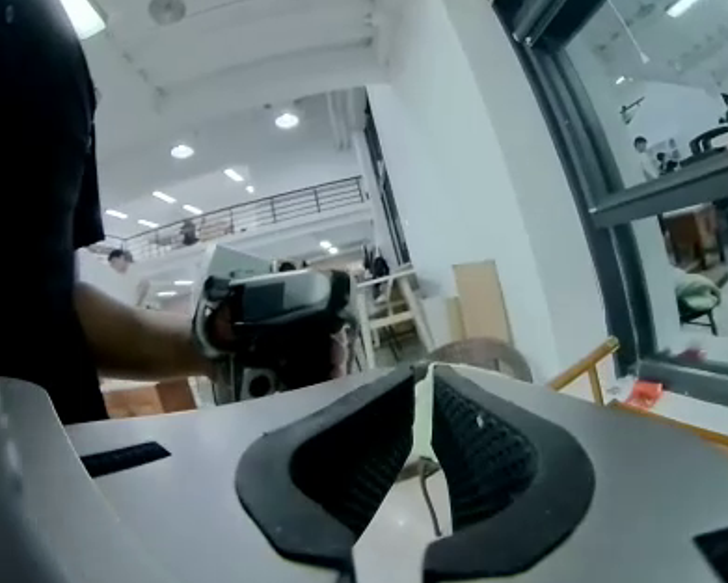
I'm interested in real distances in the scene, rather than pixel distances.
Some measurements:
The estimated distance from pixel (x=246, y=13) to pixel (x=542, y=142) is 78 inches.
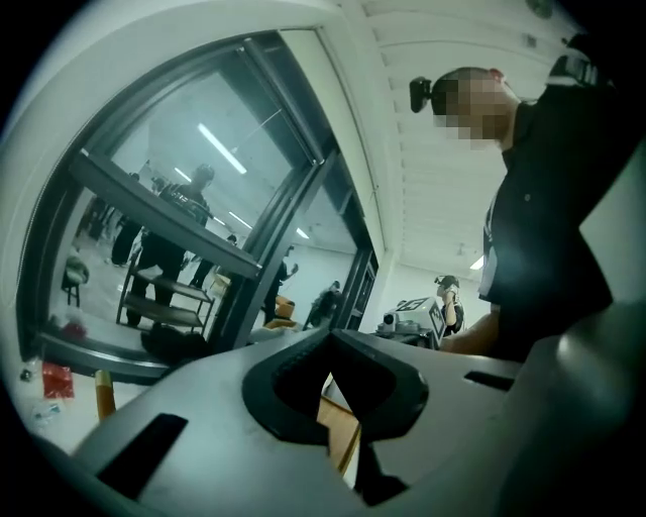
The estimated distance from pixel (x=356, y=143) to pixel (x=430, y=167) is 40 inches.
